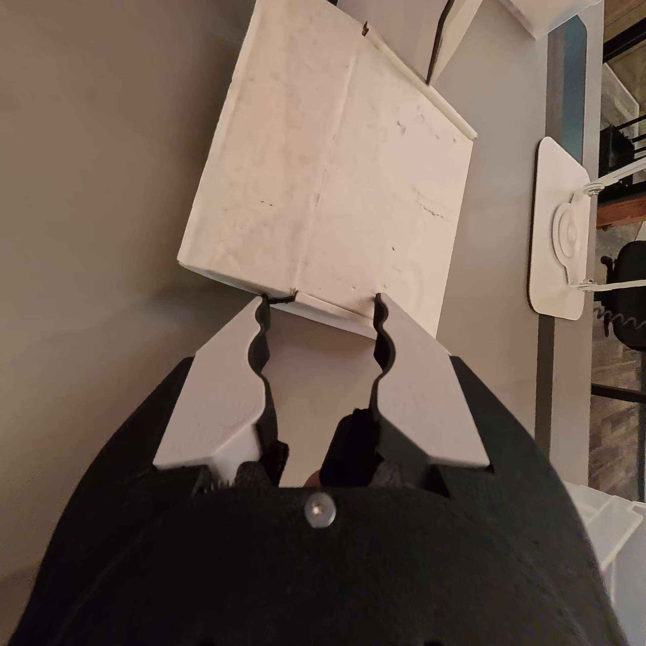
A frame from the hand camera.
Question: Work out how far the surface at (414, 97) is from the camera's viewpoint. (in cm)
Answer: About 16.1 cm

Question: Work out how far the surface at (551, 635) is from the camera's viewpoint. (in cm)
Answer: About 3.7 cm

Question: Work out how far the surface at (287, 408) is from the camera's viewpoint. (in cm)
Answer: About 18.4 cm

